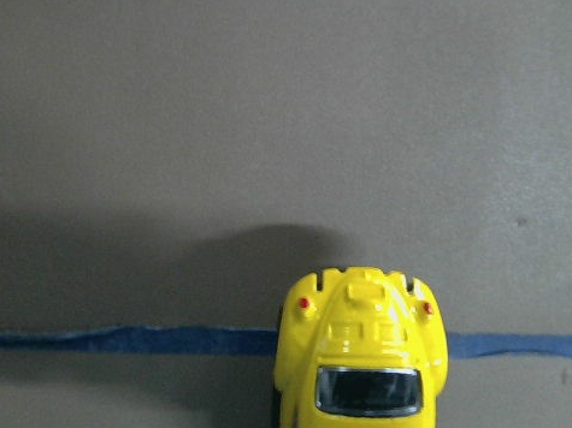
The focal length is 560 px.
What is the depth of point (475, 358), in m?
0.194
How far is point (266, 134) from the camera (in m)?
0.170
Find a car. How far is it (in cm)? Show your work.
Pixel: (360, 366)
Endpoints: (275, 367), (447, 367)
Size in the image = 447 - 275 = 172 px
True size ≈ 4.3 cm
Distance = focal length * true size / size in the image = 560 * 4.3 / 172 = 14.0 cm
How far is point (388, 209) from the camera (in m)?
0.179
